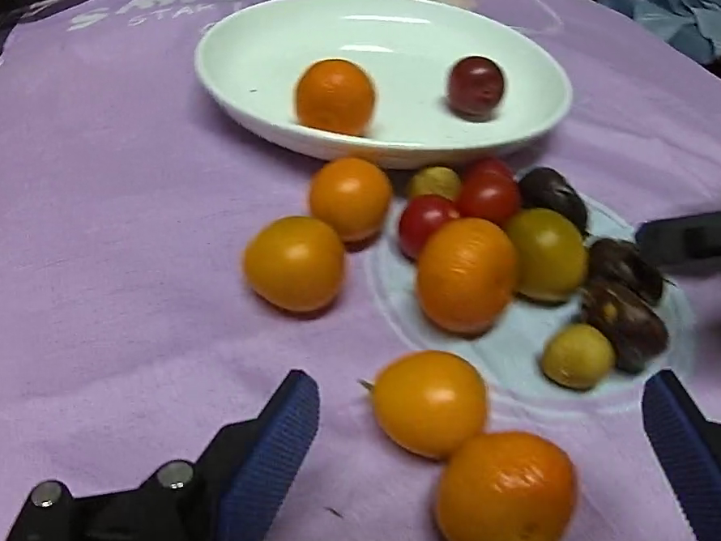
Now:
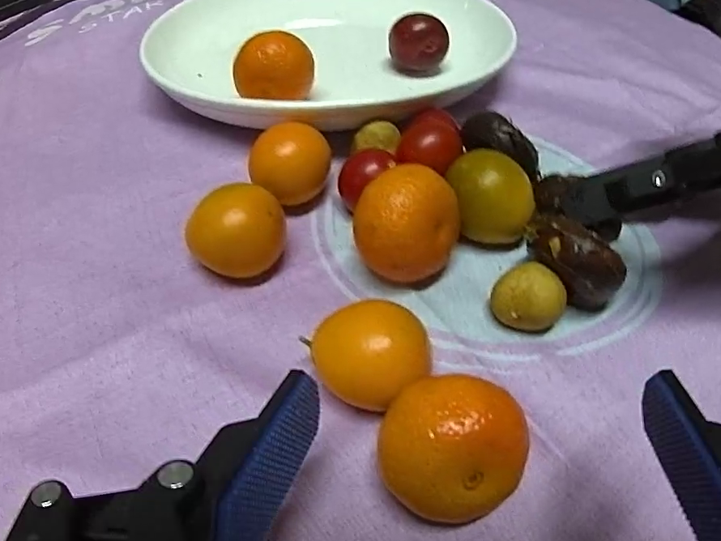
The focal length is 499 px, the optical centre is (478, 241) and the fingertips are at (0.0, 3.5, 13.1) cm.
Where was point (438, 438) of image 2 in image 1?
[504, 493]
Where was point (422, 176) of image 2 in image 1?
[488, 233]
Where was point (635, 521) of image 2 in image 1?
out of view
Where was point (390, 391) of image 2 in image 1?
[452, 442]
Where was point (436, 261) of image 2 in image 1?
[493, 316]
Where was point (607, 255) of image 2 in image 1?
[655, 324]
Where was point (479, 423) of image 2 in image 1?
[542, 480]
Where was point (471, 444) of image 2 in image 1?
[532, 499]
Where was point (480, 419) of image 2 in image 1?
[543, 476]
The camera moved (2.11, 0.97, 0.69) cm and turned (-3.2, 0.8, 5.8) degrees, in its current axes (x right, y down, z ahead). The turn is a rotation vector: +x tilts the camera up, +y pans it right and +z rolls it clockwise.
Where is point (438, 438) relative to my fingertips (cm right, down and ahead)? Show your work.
In image 1: (504, 493)
Lens distortion: noticeable, but triangulation still works here
Corrected for the turn = (504, 493) rotated by (3.2, -0.8, -5.8) degrees = (520, 455)
Disparity in x = 520 - 438 = 82 px
Pixels from centre = 520 - 478 = 42 px
Depth = (focal length × move right - pixels from centre × move ahead) / disparity = (499 × 2.11 - 42 × 0.69) / 82 = (1052.89 - 28.98) / 82 = 1023.91 / 82 = 12.5 cm
Right of the camera ≈ -1.1 cm
Down from the camera ≈ 5.2 cm
Offset = (right, down, depth) - fingertips = (-1.1, 5.2, 12.5) - (0.0, 3.5, 13.1) = (-1.1, 1.7, -0.6) cm
Would closing now pinch that exact spot? maybe
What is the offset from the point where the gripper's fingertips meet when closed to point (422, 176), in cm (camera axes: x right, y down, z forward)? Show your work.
In image 1: (488, 233)
Lens distortion: small
Corrected for the turn = (488, 233) rotated by (3.2, -0.8, -5.8) degrees = (479, 204)
Disparity in x = 479 - 422 = 57 px
Pixels from centre = 479 - 478 = 1 px
Depth = (focal length × move right - pixels from centre × move ahead) / disparity = (499 × 2.11 - 1 × 0.69) / 57 = (1052.89 - 0.69) / 57 = 1052.2 / 57 = 18.5 cm
Right of the camera = (x - centre x) × depth / focal length = (422 - 478) × 18.5 / 499 = -2.1 cm
Down from the camera = (y - centre y) × depth / focal length = (176 - 241) × 18.5 / 499 = -2.4 cm
Offset = (right, down, depth) - fingertips = (-2.1, -2.4, 18.5) - (0.0, 3.5, 13.1) = (-2.1, -5.9, 5.4) cm
Would closing now pinch that exact spot? no
